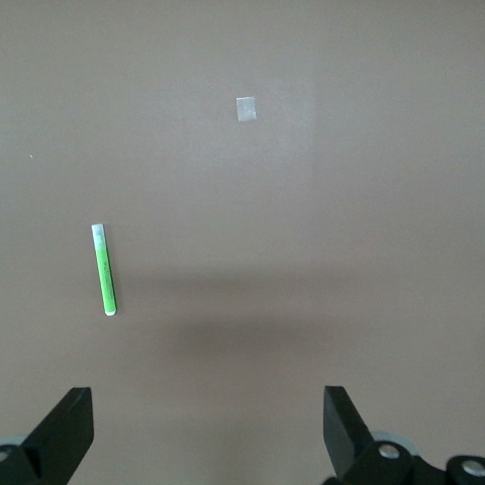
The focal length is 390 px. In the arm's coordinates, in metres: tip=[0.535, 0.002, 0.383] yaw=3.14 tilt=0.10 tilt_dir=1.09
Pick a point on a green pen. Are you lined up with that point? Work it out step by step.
Green pen: pixel (99, 229)
Going straight down, the gripper lands at: (238, 243)
Error right in the picture ~ -0.194 m
Error up in the picture ~ 0.023 m
Picture right, in the arm's axes = (cos(yaw), sin(yaw)) = (cos(3.14), sin(3.14)) = (-1.000, 0.002)
Picture up, in the arm's axes = (-sin(yaw), cos(yaw)) = (-0.002, -1.000)
Move = error right * picture right + error up * picture up = -0.194 * (-1.000, 0.002) + 0.023 * (-0.002, -1.000) = (0.194, -0.023) m
Target = tip + move = (0.535, 0.002) + (0.194, -0.023) = (0.729, -0.021) m
Length of the move = sqrt(0.194**2 + (-0.023)**2) = 0.195 m
Lined up (within 0.02 m)? 0.195 >= 0.02, so no
